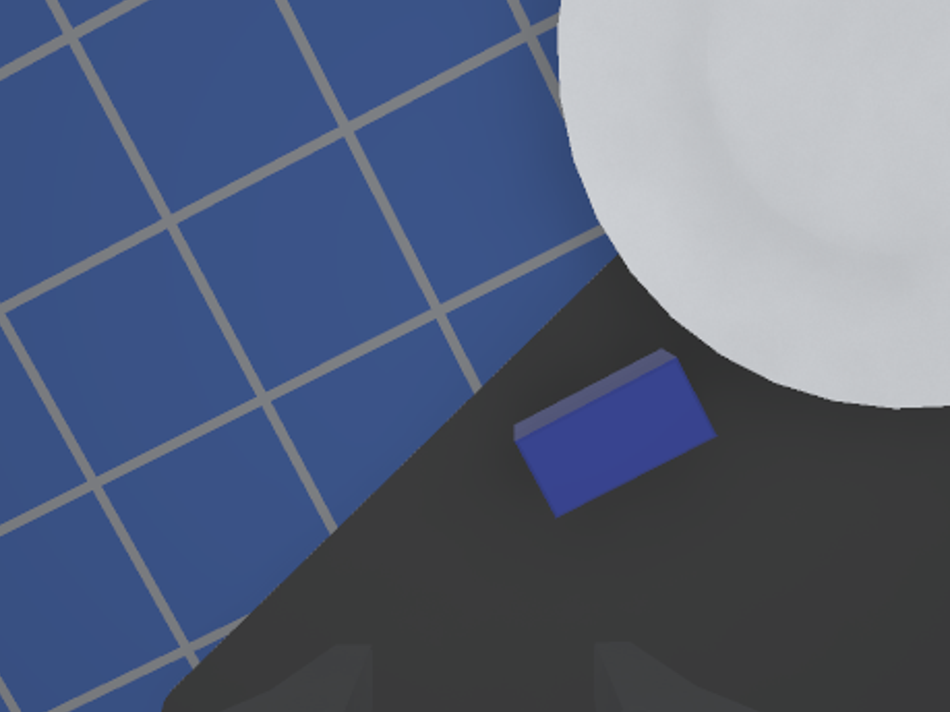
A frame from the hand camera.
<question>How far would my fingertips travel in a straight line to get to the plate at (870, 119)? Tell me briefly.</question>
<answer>The plate at (870, 119) is 18.8 centimetres away.</answer>
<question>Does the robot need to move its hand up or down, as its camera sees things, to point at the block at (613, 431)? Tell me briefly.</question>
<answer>Up, toward the block at (613, 431).</answer>
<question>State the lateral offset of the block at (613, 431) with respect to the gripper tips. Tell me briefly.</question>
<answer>Probably 3.5 centimetres right.</answer>
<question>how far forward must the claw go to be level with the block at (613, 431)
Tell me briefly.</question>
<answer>Approximately 9.2 centimetres.</answer>
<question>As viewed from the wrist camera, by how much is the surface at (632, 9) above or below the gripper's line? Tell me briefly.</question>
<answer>I'd say 13.9 centimetres up.</answer>
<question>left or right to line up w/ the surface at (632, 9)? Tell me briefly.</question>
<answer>Right for the surface at (632, 9).</answer>
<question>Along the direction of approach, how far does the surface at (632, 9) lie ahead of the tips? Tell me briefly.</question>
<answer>It's 9.9 centimetres.</answer>
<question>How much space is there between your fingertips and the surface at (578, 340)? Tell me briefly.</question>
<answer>The surface at (578, 340) is 13.0 centimetres away.</answer>
